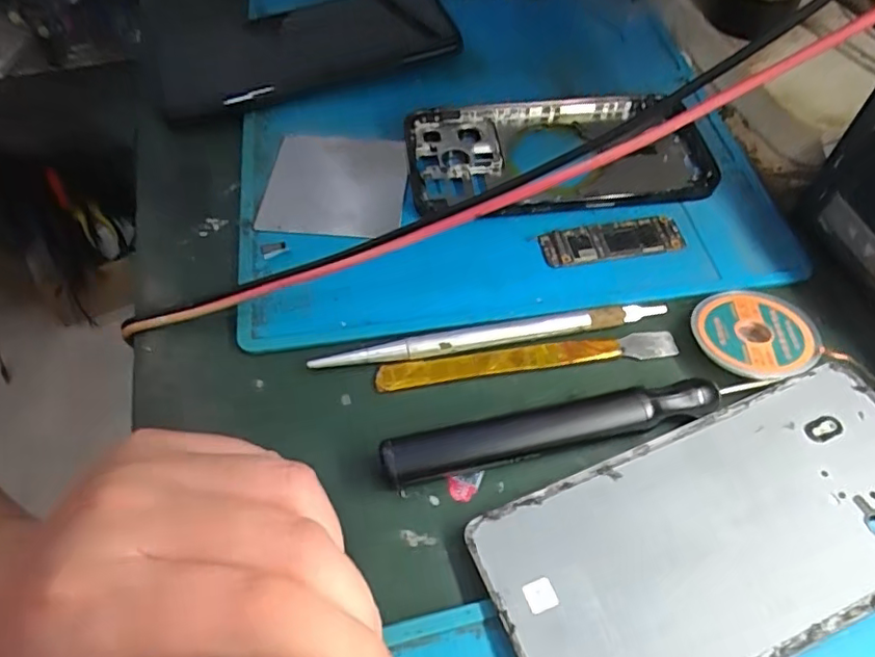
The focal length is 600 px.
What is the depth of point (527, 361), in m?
0.237
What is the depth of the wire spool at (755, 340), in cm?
23.5
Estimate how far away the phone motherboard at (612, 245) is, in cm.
26.8
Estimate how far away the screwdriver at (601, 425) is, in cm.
21.5
